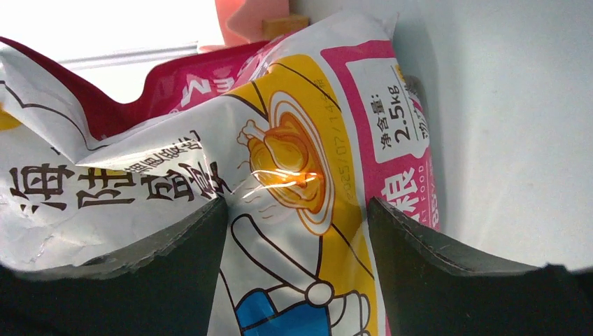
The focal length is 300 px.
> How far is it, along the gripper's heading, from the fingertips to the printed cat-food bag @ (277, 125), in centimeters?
~2.3 cm.
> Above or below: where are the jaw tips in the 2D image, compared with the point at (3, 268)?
Above.
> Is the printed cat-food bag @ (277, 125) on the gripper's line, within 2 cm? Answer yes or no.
No.
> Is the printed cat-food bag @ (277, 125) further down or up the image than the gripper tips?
Up.
